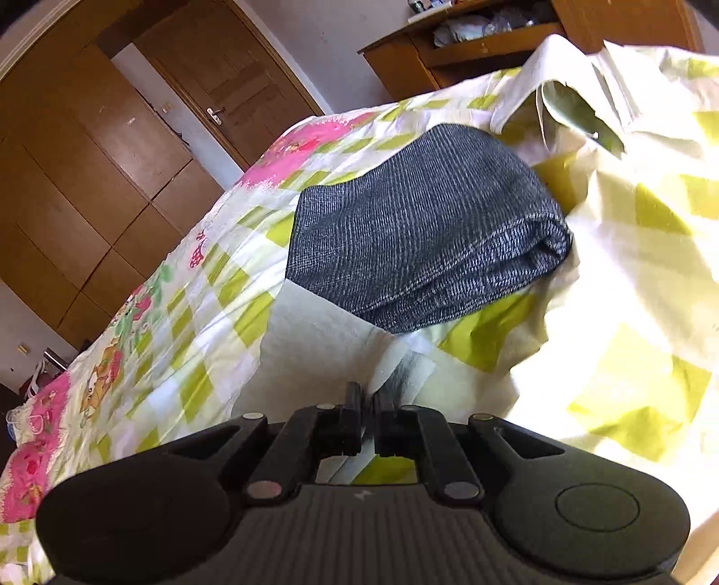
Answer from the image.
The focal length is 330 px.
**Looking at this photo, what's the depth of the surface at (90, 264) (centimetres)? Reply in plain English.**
The camera sees the surface at (90, 264) at a depth of 176.6 cm.

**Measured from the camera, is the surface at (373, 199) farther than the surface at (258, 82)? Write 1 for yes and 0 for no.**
0

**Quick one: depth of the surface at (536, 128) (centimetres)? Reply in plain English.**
The camera sees the surface at (536, 128) at a depth of 26.8 cm.

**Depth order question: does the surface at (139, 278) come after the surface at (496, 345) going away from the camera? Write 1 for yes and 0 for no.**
1

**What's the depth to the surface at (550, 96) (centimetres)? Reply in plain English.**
By my estimate, the surface at (550, 96) is 19.2 cm from the camera.

